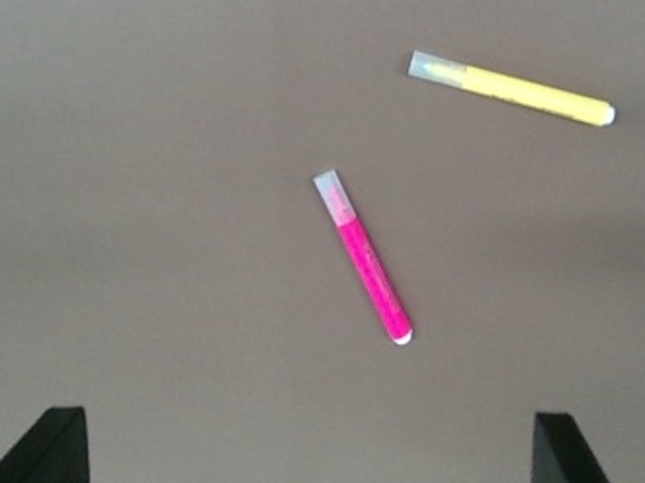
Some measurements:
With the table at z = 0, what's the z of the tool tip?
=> about 13.4 in
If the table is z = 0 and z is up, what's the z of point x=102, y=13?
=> about 0.0 in
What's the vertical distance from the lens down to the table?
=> about 18.9 in
